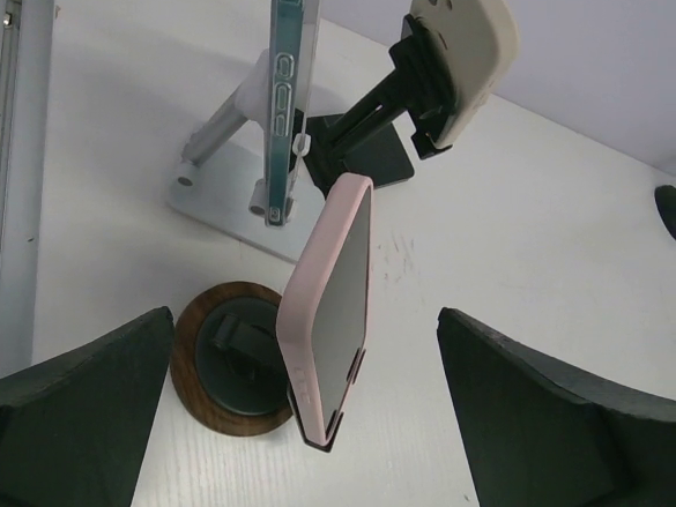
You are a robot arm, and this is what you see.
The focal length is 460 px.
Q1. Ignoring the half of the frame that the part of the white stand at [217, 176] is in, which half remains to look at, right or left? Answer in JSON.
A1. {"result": "right"}

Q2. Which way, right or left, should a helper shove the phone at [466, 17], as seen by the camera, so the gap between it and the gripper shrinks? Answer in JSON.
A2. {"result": "left"}

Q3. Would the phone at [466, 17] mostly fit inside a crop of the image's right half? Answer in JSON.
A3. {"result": "yes"}

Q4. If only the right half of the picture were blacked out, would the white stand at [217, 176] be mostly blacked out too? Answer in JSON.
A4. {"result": "no"}

